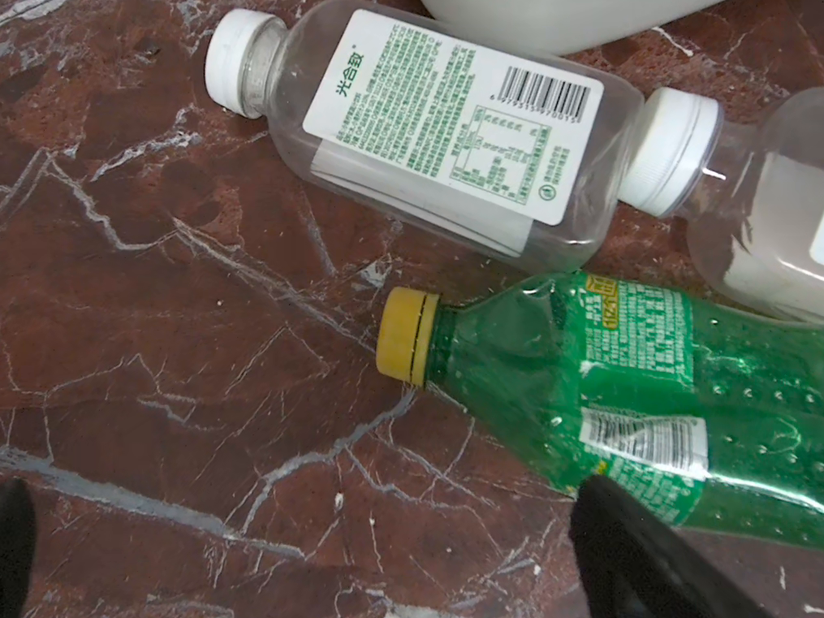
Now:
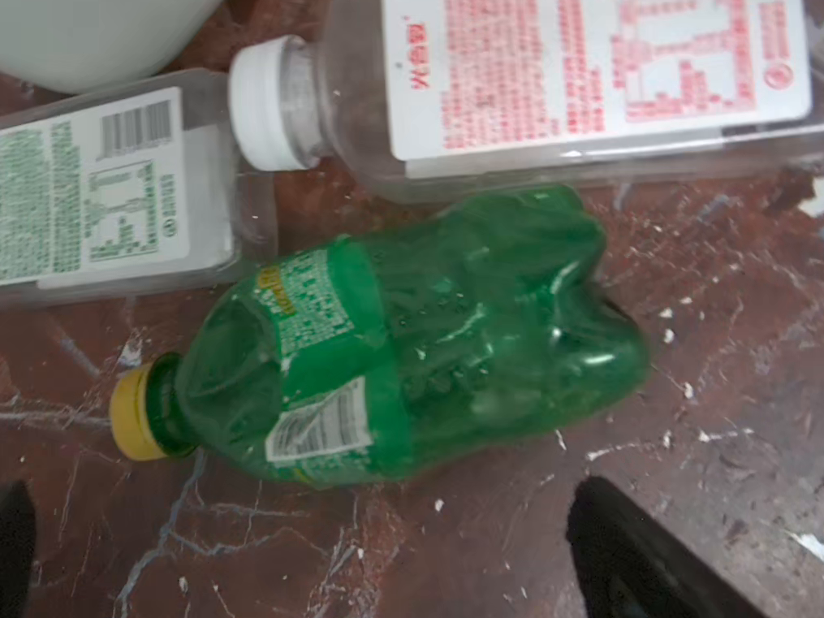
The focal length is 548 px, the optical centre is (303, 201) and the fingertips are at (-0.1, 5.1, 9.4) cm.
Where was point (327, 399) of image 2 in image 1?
[652, 419]
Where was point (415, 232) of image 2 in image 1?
[779, 325]
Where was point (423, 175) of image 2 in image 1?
[819, 284]
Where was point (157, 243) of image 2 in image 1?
[527, 197]
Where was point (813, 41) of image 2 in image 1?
out of view
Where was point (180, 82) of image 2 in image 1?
[605, 81]
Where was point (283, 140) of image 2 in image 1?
[683, 182]
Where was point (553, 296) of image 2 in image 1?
out of view
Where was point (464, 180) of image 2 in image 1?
out of view
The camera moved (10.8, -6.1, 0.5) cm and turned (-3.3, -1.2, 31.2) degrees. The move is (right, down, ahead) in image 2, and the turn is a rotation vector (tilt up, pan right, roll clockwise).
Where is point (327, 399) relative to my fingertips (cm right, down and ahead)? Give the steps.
In image 1: (652, 419)
Lens distortion: small
With the camera's turn undone = (652, 419) rotated by (3.3, 1.2, -31.2) degrees = (719, 173)
Disparity in x = 719 - 327 = 392 px
Pixels from centre = 719 - 303 = 416 px
Depth = (focal length · move right - pixels from centre · move ahead) / disparity = (548 · 10.8 - 416 · 0.5) / 392 = (5918.4 - 208) / 392 = 5710.4 / 392 = 14.6 cm
Right of the camera ≈ 0.6 cm
Down from the camera ≈ 5.0 cm
Offset = (right, down, depth) - fingertips = (0.6, 5.0, 14.6) - (-0.1, 5.1, 9.4) = (0.7, -0.1, 5.2) cm
Between the fingers? no
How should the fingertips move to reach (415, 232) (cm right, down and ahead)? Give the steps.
In image 1: (779, 325)
Lens distortion: small
With the camera's turn undone = (779, 325) rotated by (3.3, 1.2, -31.2) degrees = (787, 24)
Disparity in x = 787 - 415 = 372 px
Pixels from centre = 787 - 303 = 484 px
Depth = (focal length · move right - pixels from centre · move ahead) / disparity = (548 · 10.8 - 484 · 0.5) / 372 = (5918.4 - 242) / 372 = 5676.4 / 372 = 15.3 cm
Right of the camera = (x - centre x) · depth / focal length = (415 - 303) · 15.3 / 548 = 3.1 cm
Down from the camera = (y - centre y) · depth / focal length = (232 - 201) · 15.3 / 548 = 0.9 cm
Offset = (right, down, depth) - fingertips = (3.1, 0.9, 15.3) - (-0.1, 5.1, 9.4) = (3.2, -4.2, 5.9) cm
Between the fingers? no
